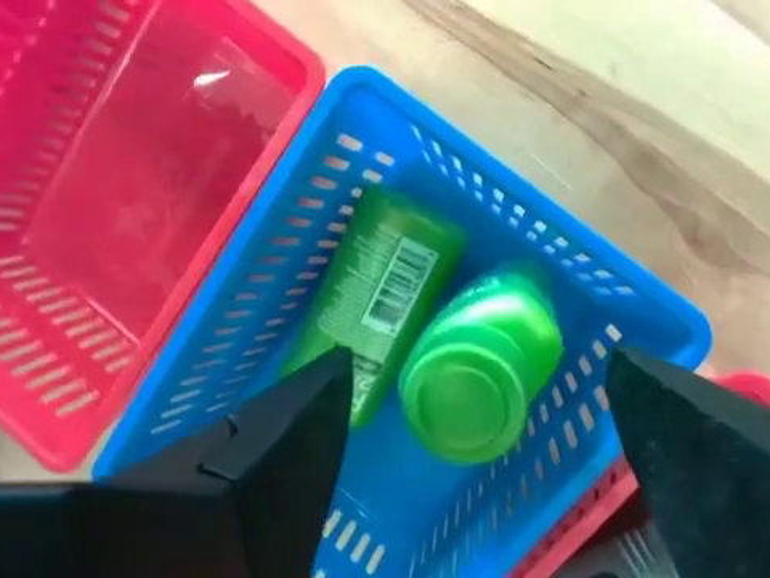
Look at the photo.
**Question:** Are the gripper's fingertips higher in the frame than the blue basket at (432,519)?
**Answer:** Yes.

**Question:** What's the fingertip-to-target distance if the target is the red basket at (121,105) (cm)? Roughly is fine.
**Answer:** I estimate 19 cm.

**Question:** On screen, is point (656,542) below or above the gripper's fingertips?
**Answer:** Point (656,542) appears below the gripper's fingertips in the picture.

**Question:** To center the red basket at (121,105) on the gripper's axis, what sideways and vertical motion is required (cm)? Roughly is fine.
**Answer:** Move the gripper 14 cm left and 5 cm up.

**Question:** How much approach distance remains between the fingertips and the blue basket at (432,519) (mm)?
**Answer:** Estimated 60 mm.

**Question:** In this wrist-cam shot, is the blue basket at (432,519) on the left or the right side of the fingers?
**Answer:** Left, judging by the image.

